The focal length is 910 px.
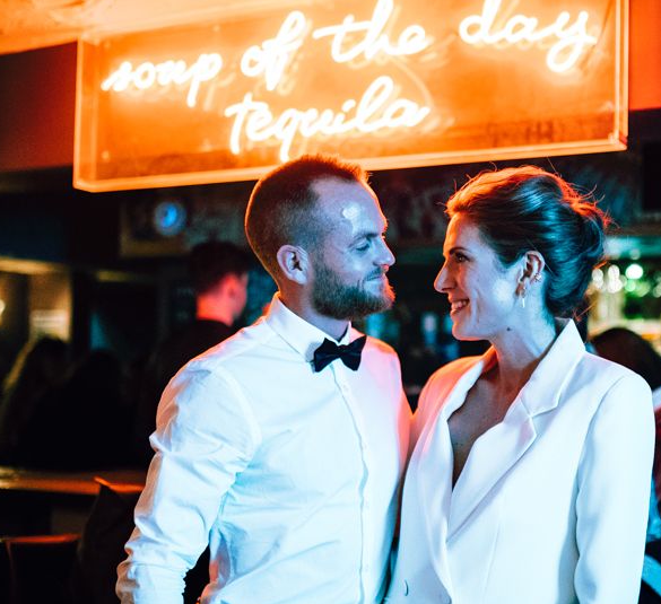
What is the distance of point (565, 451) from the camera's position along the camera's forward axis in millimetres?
1884

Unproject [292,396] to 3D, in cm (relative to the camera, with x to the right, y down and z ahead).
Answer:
(-9, 22, 210)

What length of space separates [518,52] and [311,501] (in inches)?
69.2

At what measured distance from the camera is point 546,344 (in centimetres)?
215

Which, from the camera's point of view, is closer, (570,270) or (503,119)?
(570,270)

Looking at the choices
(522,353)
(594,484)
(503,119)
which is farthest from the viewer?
(503,119)

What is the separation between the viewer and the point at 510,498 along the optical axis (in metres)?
1.89

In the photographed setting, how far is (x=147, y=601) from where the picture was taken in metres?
1.85

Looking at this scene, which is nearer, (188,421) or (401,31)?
(188,421)

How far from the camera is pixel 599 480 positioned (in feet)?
5.97

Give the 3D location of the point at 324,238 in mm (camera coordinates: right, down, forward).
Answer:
(-14, -153, 2205)

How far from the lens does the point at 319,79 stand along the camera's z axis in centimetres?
333

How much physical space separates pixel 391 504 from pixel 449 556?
25 cm

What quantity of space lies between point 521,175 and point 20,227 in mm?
6969

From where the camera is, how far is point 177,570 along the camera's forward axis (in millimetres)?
1891

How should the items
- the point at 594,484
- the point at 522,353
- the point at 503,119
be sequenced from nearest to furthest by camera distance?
the point at 594,484 → the point at 522,353 → the point at 503,119

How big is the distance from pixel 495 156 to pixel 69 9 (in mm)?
1764

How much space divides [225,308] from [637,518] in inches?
117

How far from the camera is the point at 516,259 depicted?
6.92 feet

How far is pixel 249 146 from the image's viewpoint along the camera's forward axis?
11.2 ft

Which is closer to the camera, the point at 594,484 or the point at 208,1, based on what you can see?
the point at 594,484

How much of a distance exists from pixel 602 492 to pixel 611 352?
7.43 feet

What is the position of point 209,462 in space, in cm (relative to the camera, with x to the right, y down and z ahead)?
(-26, 34, 194)
